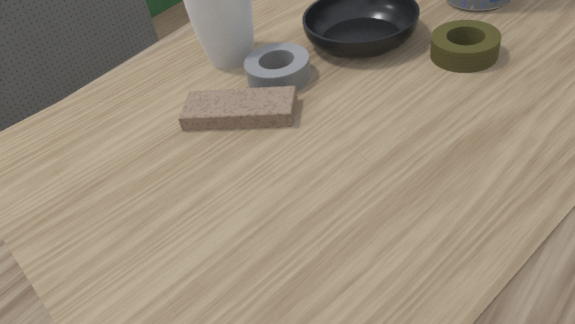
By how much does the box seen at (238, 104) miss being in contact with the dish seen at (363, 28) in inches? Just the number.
2.2
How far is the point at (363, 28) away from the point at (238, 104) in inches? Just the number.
6.6
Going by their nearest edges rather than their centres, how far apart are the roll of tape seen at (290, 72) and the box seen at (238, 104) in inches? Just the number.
0.2
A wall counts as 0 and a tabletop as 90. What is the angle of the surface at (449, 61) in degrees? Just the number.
0
